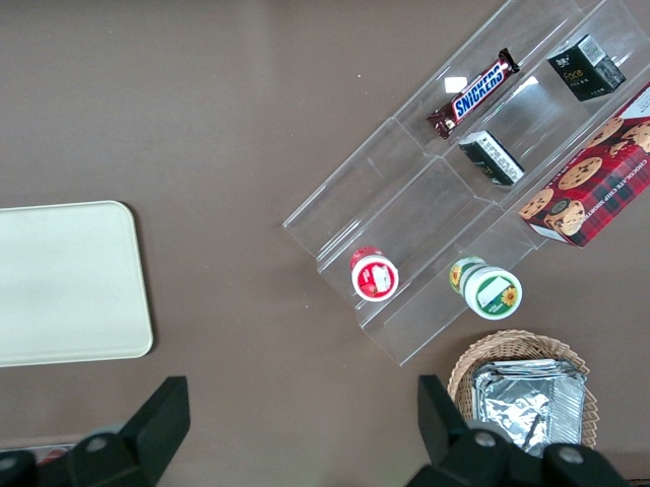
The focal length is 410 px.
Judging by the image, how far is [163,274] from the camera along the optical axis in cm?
63.8

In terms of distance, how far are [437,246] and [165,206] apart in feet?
1.384

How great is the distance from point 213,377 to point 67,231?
32.5 centimetres

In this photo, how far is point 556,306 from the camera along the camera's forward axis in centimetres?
63.2

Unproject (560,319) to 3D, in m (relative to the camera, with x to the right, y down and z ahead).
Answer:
(0.358, 0.123, 0.635)

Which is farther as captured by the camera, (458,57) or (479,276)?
(458,57)

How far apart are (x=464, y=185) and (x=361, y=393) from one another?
37.1 centimetres

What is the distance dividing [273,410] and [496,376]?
1.174 feet

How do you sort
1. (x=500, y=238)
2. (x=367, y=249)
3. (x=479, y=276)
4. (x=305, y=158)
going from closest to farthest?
1. (x=479, y=276)
2. (x=367, y=249)
3. (x=500, y=238)
4. (x=305, y=158)

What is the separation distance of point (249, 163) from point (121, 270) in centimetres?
26.5

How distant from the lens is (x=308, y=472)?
2.265ft

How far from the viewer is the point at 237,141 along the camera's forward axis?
598 millimetres

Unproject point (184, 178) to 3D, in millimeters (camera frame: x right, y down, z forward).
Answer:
(-222, -95, 611)

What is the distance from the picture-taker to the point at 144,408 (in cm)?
11.9

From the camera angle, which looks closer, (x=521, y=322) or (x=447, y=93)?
(x=447, y=93)

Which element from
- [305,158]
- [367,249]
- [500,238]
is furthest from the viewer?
[305,158]

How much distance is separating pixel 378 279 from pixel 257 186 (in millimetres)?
275

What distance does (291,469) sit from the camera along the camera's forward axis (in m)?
0.690

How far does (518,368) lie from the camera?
1.988 ft

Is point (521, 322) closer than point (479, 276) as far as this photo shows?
No

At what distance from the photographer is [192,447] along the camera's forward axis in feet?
2.255

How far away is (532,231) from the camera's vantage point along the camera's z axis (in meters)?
0.529

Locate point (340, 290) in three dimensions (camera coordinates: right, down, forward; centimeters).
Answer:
(1.5, 7.8, 62.5)
